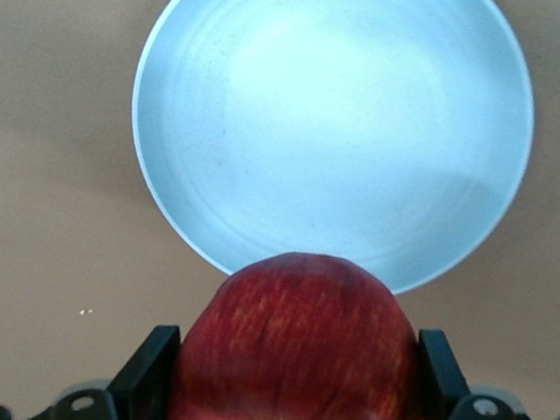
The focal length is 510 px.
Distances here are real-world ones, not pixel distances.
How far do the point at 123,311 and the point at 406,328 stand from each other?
0.834 feet

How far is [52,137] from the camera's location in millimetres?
298

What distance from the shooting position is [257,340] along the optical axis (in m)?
0.13

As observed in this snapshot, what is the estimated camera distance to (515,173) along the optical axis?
24.9cm

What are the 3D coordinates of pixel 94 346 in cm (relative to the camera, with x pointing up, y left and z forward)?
(-9.4, 12.8, 37.4)

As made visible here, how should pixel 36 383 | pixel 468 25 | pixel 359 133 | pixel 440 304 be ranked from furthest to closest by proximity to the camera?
pixel 36 383 > pixel 440 304 > pixel 359 133 > pixel 468 25

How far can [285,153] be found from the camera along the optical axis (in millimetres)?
279

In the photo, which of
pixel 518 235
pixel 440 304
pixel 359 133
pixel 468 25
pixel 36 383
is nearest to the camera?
pixel 468 25

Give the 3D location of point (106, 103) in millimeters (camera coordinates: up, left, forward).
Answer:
(58, 94, 285)

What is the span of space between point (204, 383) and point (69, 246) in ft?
0.77

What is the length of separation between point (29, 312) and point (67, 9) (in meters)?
0.21

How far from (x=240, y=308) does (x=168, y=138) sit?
158 millimetres

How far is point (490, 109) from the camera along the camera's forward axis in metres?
0.24

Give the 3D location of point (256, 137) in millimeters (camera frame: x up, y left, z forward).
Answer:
(39, 12, 277)

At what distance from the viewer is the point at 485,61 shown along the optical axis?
23.2 cm

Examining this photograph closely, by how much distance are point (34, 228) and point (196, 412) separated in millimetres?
240

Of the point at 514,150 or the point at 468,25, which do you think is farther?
the point at 514,150

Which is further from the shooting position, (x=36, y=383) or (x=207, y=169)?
(x=36, y=383)

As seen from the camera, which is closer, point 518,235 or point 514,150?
point 514,150

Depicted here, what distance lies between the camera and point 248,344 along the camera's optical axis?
13.0 cm

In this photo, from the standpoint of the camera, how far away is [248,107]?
0.27 m

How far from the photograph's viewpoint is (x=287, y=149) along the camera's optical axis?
27.8 centimetres

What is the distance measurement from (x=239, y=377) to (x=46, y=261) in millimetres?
255
